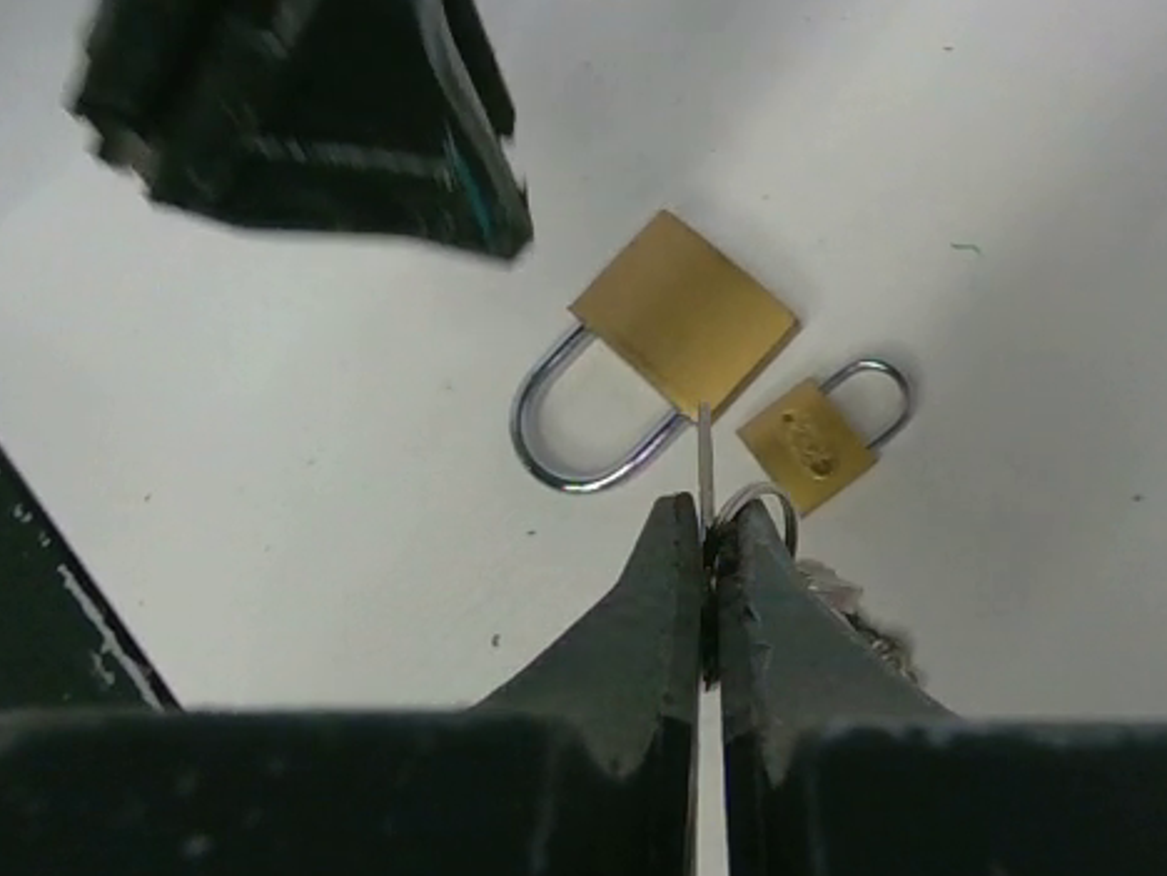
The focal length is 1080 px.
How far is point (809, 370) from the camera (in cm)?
37.4
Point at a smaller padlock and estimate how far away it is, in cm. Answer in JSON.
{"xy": [814, 455], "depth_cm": 35.6}
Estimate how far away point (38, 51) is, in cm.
47.9
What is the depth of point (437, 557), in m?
0.375
